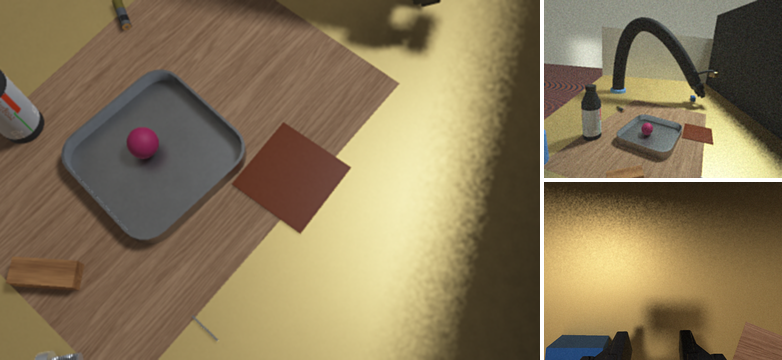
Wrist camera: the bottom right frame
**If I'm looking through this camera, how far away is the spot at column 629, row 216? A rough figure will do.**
Roughly 16 cm.

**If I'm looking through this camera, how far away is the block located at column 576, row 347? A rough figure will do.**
Roughly 12 cm.

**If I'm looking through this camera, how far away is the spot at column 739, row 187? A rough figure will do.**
Roughly 18 cm.

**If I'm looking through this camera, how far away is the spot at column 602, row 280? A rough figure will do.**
Roughly 15 cm.

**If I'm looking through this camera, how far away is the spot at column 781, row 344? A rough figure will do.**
Roughly 18 cm.

